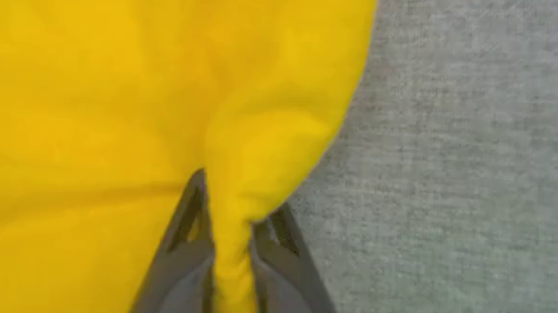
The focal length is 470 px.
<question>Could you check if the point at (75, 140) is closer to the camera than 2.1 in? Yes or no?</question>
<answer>No</answer>
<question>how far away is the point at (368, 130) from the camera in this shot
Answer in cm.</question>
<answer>9.6</answer>
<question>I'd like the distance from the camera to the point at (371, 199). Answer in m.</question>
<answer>0.096</answer>
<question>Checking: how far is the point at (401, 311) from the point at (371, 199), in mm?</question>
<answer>22</answer>
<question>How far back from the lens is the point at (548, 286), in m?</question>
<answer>0.088</answer>
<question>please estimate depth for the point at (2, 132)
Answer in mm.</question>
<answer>108</answer>
